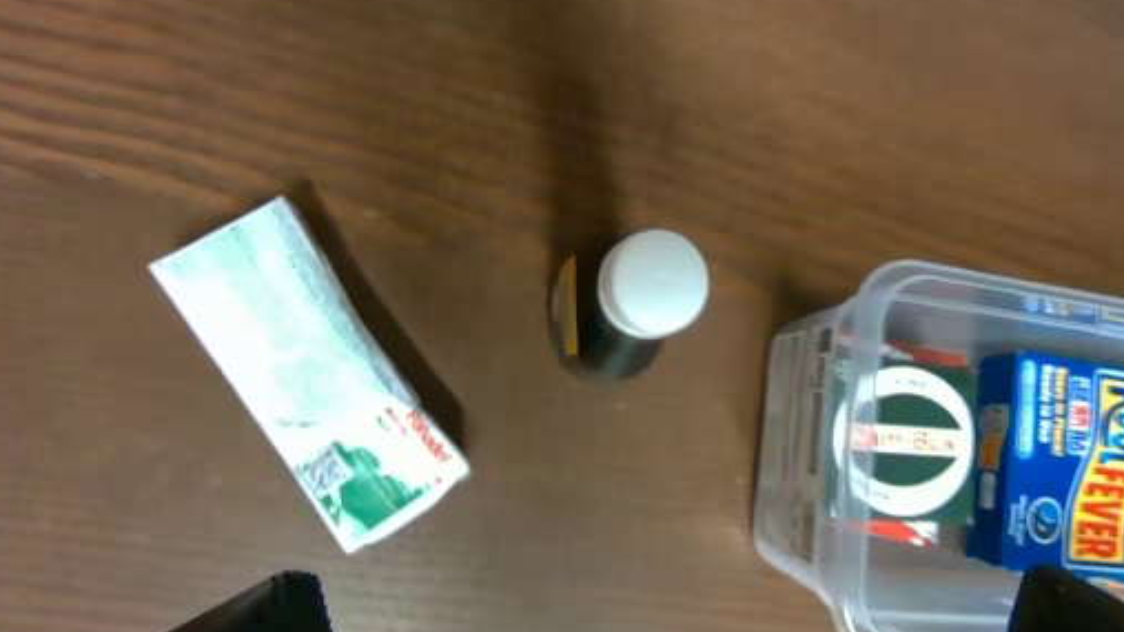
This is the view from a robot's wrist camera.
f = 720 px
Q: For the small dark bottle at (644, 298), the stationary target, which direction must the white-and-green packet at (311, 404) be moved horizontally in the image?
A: right
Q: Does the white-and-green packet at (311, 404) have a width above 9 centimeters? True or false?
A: false
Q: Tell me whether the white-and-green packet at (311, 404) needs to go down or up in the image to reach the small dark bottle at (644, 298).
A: up
